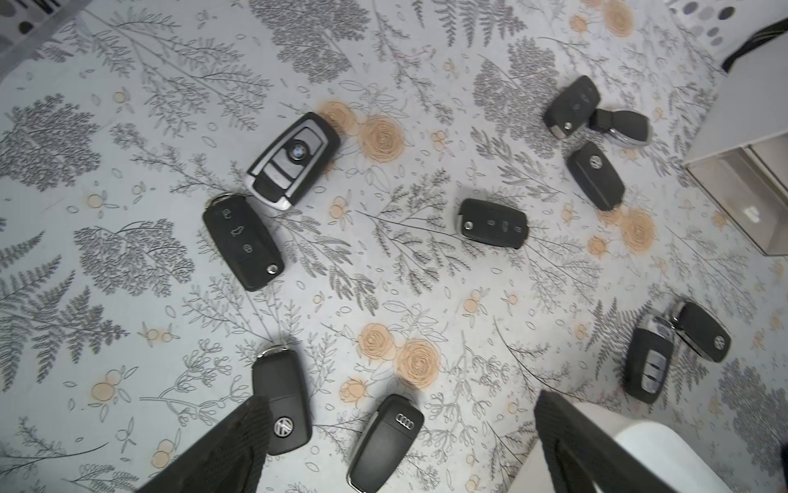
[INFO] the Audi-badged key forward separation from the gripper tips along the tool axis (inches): 2.3
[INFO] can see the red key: no
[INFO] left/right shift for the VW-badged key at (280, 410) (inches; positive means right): -3.2
